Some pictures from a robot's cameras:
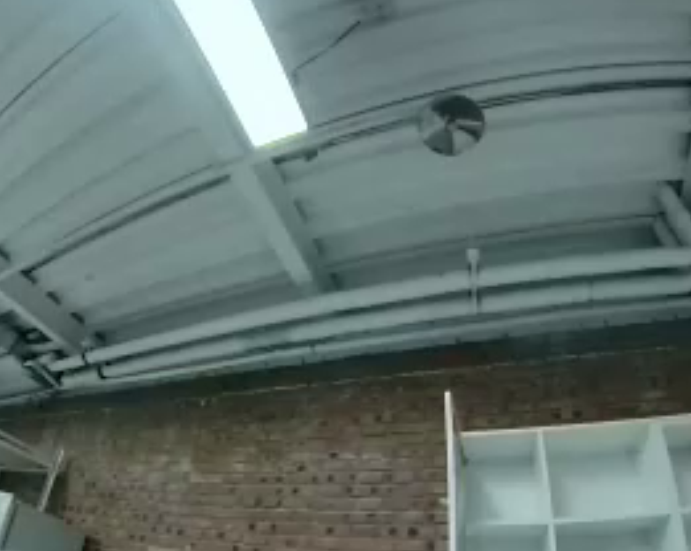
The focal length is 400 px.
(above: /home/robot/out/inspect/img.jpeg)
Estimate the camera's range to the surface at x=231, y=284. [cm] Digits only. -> 233
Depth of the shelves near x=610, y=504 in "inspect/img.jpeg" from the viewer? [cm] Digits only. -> 115
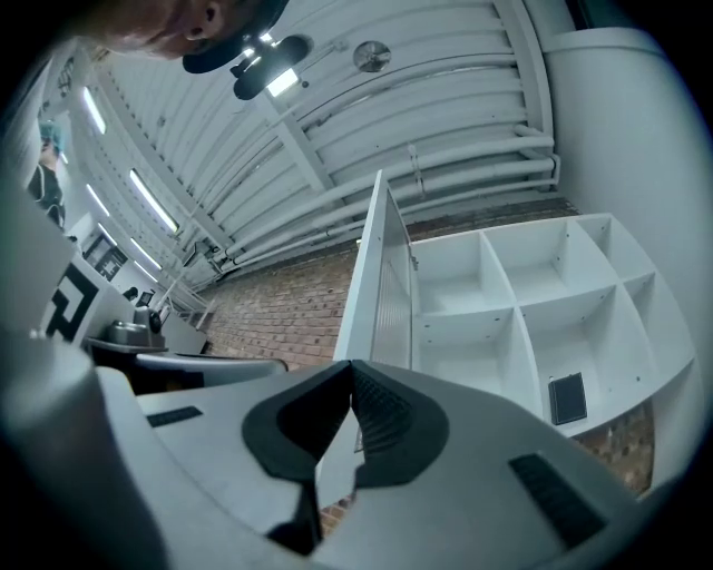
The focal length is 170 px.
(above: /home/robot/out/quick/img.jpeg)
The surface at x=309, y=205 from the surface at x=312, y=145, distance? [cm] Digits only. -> 57
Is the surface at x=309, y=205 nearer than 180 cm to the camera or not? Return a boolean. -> True
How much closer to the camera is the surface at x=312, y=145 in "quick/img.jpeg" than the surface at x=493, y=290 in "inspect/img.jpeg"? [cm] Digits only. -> 56
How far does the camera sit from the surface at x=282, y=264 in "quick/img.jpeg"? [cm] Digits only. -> 180
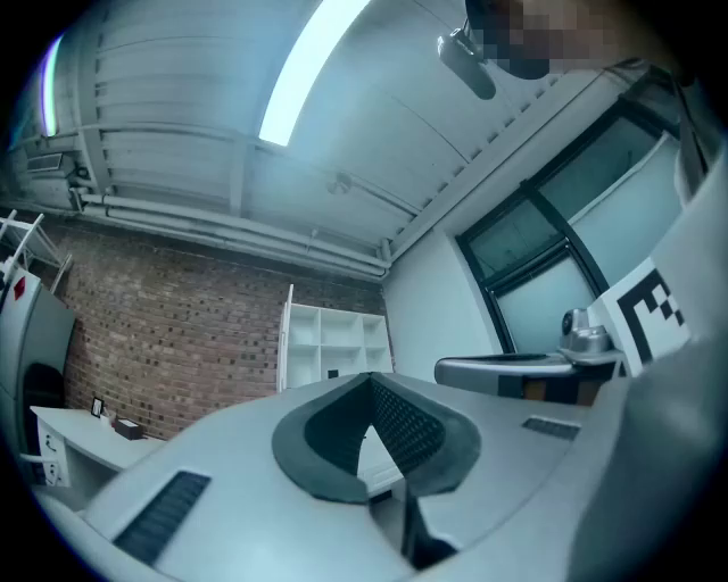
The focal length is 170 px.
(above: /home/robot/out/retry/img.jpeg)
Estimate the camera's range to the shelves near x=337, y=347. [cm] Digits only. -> 141
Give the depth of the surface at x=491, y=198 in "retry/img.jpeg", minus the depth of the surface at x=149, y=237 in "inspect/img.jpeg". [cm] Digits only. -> -73
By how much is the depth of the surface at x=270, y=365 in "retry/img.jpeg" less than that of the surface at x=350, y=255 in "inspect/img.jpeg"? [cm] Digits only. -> 86
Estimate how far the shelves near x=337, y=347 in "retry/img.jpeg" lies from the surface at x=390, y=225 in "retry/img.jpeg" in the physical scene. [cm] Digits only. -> 153
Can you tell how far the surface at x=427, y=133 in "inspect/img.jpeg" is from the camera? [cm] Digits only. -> 125
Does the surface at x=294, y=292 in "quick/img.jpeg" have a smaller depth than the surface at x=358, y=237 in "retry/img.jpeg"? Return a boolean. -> True
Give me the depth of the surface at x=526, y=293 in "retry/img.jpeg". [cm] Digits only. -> 117
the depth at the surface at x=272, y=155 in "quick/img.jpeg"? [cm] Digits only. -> 129
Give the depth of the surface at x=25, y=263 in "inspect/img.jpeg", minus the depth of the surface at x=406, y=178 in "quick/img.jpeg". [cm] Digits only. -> 112
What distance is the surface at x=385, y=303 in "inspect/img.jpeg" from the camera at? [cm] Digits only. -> 193
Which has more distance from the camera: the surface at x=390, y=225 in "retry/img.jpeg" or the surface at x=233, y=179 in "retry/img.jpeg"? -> surface at x=390, y=225 in "retry/img.jpeg"
